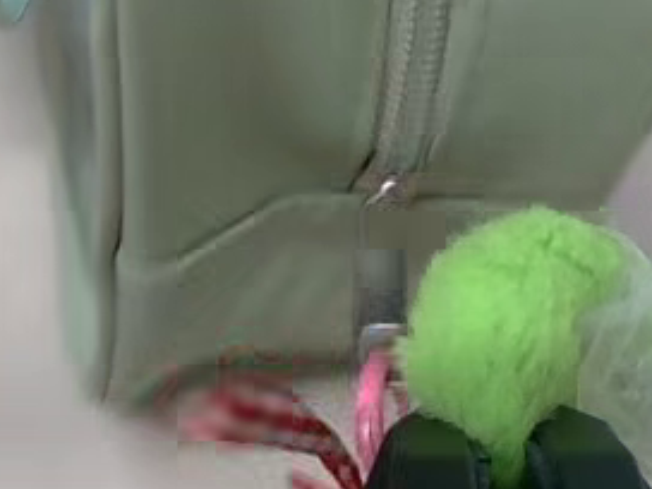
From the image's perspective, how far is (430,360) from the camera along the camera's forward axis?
8.7 centimetres

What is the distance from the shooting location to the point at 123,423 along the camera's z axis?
0.212 meters

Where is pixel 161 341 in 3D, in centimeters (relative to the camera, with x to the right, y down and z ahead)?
(-3.2, 1.9, 18.5)

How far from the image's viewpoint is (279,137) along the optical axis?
149mm

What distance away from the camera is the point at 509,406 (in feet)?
0.271

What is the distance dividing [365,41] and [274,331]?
7.1 cm

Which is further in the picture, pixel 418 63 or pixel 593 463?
pixel 418 63

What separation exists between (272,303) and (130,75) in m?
0.060

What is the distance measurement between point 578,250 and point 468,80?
5.4 centimetres

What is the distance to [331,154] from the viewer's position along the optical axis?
0.498 ft

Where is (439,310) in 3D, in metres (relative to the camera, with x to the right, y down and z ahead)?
(0.011, 0.006, 0.087)

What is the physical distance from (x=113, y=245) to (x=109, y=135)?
0.026 m

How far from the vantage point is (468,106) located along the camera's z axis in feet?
0.472

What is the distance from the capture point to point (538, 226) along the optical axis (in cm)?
9.6

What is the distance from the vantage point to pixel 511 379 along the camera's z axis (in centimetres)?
8.3

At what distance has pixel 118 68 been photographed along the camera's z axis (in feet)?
0.451

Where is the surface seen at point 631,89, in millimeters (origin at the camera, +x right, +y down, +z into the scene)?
(48, -24, 147)

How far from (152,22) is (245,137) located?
0.024 metres

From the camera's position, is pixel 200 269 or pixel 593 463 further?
pixel 200 269
